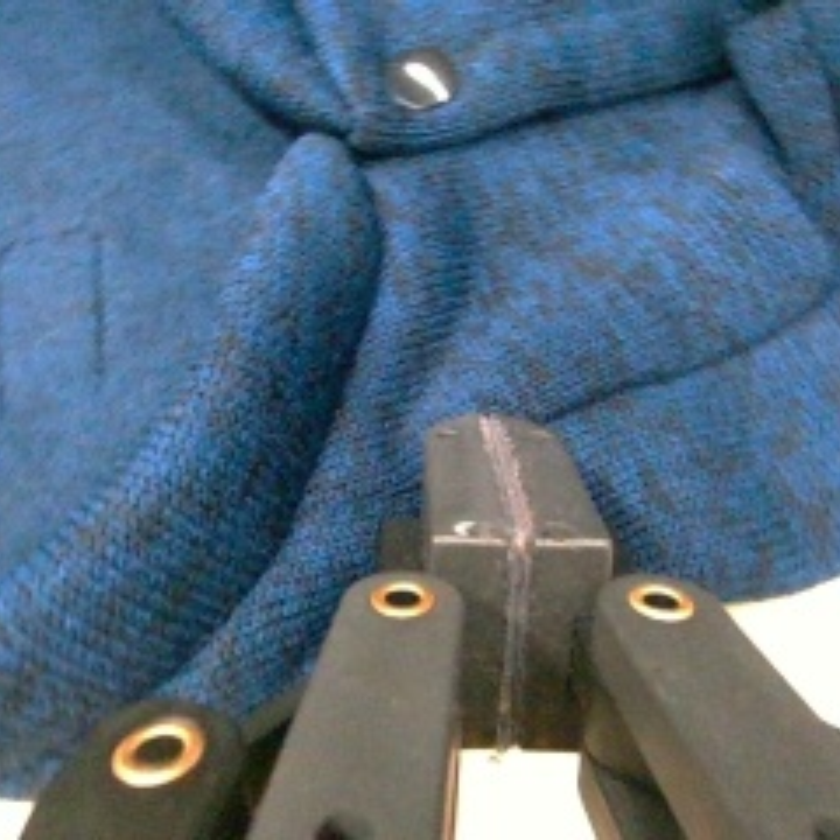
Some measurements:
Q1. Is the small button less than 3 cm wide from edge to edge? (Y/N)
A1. Y.

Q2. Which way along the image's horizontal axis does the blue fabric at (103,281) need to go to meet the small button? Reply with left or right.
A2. Right.

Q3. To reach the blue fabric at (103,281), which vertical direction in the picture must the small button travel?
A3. Down.

